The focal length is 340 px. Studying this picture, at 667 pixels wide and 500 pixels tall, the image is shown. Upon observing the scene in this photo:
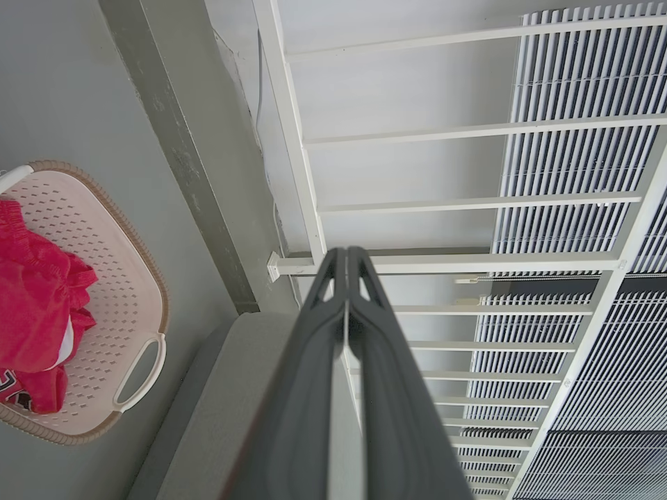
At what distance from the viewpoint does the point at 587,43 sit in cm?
64.0

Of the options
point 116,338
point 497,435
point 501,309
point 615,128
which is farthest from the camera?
point 497,435

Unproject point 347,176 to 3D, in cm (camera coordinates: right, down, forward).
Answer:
(4.3, -24.0, 109.0)

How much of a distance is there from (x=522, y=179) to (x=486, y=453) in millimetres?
1341

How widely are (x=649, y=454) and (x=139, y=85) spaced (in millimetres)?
2349

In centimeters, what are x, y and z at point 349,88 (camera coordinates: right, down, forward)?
(4.5, -45.0, 92.4)

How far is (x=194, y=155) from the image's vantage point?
0.683m

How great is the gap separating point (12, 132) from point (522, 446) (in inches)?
72.11

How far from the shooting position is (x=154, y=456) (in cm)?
56.9

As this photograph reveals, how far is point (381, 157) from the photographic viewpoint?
103.7cm

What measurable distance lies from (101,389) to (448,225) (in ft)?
3.357

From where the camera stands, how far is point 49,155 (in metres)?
0.450

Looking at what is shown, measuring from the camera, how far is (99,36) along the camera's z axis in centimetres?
52.7

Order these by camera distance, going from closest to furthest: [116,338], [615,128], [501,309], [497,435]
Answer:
[116,338] < [615,128] < [501,309] < [497,435]

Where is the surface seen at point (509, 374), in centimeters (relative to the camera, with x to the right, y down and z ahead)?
(64.2, 45.6, 123.9)

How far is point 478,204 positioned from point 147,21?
779mm

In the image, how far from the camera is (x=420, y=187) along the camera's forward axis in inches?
42.63

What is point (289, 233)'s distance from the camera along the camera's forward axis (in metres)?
1.192

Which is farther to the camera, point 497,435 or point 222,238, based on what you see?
point 497,435

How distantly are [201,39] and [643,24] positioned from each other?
34.52 inches

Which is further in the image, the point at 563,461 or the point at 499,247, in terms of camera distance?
the point at 563,461

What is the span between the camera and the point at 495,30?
59.2 cm

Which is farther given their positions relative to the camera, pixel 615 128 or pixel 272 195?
pixel 272 195
